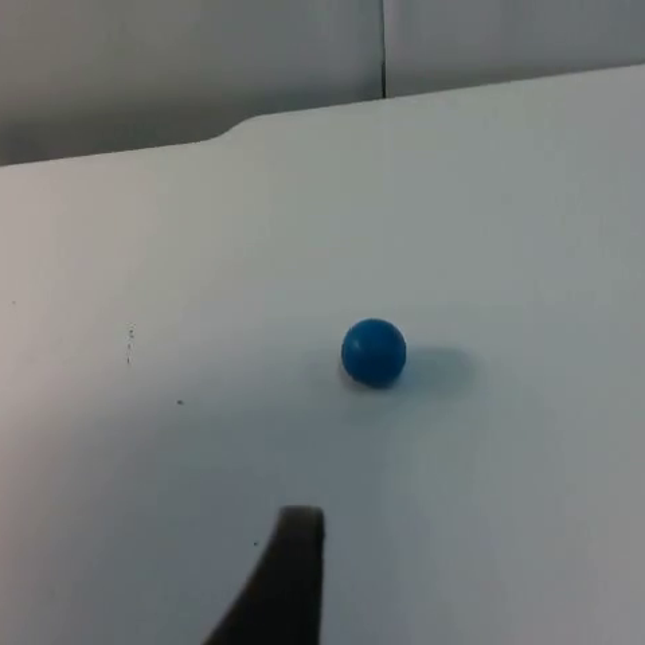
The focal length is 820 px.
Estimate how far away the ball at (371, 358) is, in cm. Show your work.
Actual span ≈ 4.3 cm
Edges: (363, 384), (384, 320)
Apparent span = √((384 − 363)² + (384 − 320)²) = 67 px
Depth = focal length × actual span ÷ apparent span = 820 × 4.3 ÷ 67 = 52.6 cm
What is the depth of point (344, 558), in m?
0.460
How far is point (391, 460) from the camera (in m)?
0.498
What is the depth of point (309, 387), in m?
0.543
